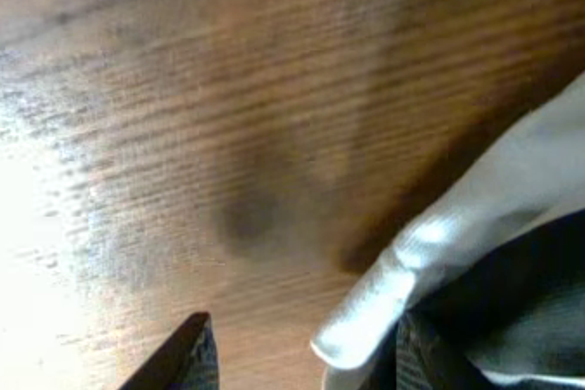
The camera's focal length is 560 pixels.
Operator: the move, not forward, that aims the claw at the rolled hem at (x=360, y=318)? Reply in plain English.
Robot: Lining the jaws up with the rolled hem at (x=360, y=318) requires a translation of 9 millimetres right and 4 millimetres up.
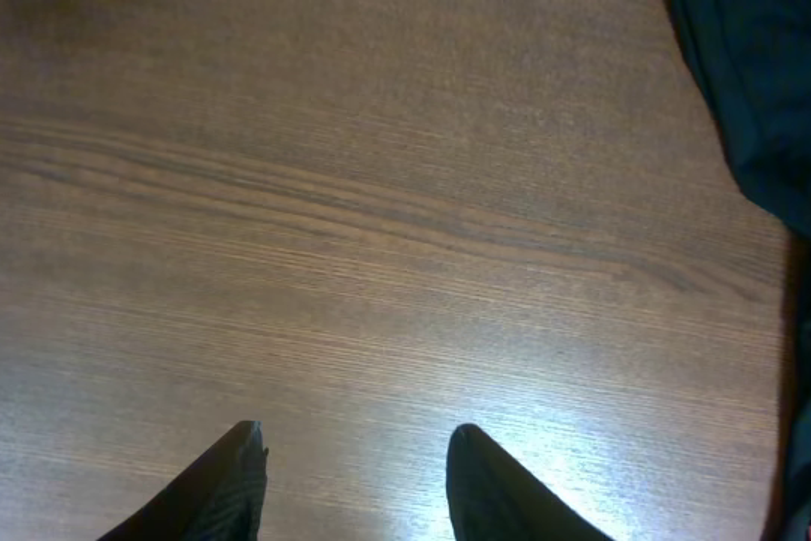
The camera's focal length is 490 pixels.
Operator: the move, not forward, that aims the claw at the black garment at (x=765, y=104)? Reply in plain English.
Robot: Lining the jaws up with the black garment at (x=765, y=104) requires a translation of 258 millimetres right and 39 millimetres up.
